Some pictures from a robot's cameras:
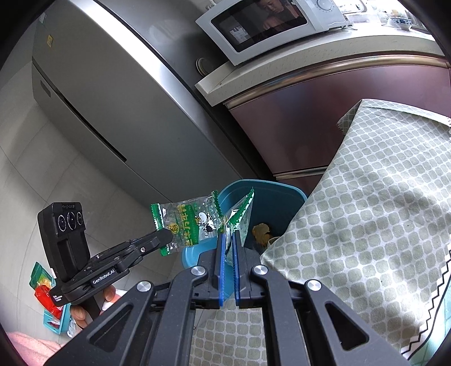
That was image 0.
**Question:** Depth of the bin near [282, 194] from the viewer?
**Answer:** 29.5 centimeters

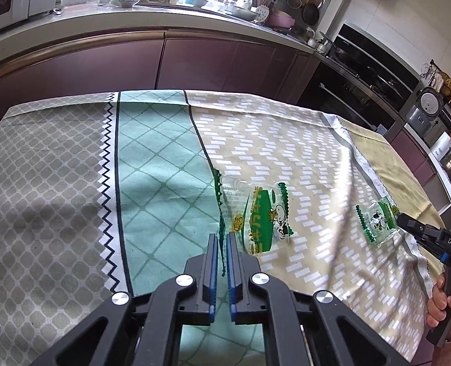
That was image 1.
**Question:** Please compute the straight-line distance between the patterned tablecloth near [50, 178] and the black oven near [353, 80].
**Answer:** 175.2 centimeters

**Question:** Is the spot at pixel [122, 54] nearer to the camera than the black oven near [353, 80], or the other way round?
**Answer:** The spot at pixel [122, 54]

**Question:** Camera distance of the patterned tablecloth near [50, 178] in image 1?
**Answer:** 12.1 centimeters

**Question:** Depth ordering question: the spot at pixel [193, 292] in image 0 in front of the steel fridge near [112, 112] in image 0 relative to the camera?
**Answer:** Yes

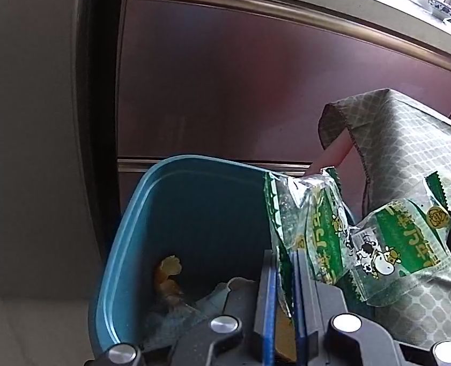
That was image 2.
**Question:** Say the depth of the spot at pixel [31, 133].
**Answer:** 38.9 centimeters

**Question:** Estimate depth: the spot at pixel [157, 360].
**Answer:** 8.1 centimeters

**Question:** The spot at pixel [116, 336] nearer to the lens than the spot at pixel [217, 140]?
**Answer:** Yes

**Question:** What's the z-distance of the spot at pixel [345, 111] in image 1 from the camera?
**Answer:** 138.1 centimeters

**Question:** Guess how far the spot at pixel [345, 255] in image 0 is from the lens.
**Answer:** 11.3 centimeters

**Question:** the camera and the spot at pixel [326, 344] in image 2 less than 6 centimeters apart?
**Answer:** No

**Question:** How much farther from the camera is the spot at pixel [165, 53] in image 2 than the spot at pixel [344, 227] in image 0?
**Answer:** 32.0 centimeters

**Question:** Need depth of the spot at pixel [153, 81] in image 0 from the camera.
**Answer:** 35.0 centimeters

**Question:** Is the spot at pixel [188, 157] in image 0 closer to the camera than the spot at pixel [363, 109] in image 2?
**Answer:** No

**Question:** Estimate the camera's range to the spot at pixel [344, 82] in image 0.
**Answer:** 27.1 centimeters

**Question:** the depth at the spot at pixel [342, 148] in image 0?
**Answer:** 17.2 centimeters

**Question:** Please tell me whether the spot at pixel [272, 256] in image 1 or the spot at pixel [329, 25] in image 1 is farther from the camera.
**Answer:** The spot at pixel [329, 25] in image 1

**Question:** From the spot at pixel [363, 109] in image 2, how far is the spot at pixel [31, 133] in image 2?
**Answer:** 44.0 centimeters

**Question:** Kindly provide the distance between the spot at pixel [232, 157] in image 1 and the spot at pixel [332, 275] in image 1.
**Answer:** 15.0 centimeters

